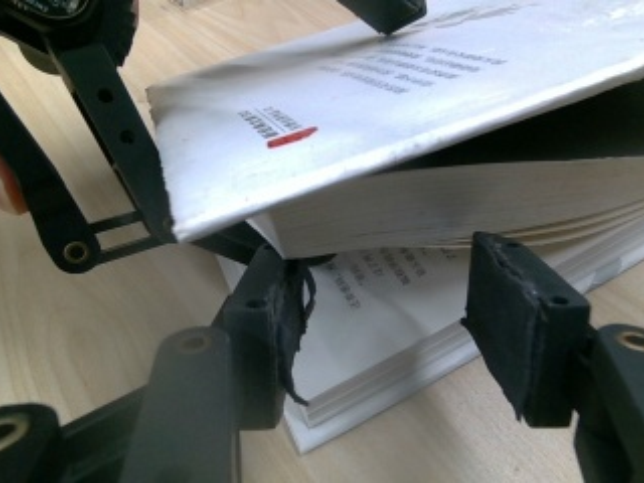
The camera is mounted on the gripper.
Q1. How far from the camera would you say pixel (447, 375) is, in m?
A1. 0.137

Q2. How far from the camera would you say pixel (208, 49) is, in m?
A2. 0.266

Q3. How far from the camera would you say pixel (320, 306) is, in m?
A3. 0.133

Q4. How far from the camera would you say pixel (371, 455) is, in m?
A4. 0.128

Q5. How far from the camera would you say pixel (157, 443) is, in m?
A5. 0.050

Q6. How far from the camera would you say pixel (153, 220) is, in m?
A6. 0.116

